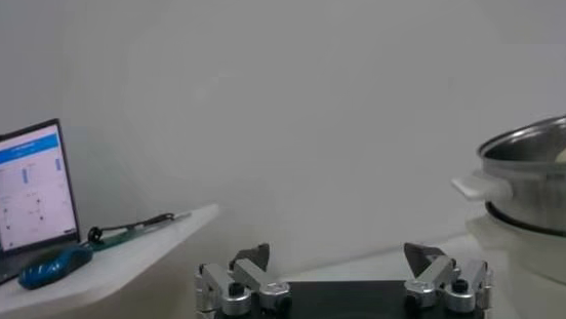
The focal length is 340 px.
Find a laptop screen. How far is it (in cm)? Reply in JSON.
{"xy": [28, 190], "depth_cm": 67.7}
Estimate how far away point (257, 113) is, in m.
0.742
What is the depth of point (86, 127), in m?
0.806
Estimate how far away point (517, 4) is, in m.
0.636
